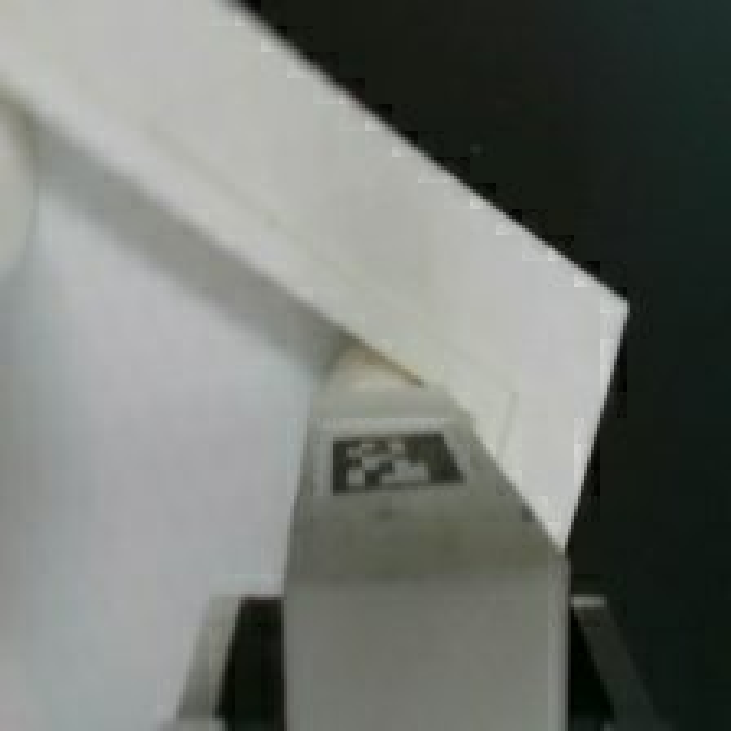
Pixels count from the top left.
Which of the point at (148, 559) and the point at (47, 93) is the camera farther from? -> point at (148, 559)
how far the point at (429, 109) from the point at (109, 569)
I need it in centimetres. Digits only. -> 11.9
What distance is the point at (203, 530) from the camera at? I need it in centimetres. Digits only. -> 15.3
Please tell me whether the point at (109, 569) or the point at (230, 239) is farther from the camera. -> point at (109, 569)
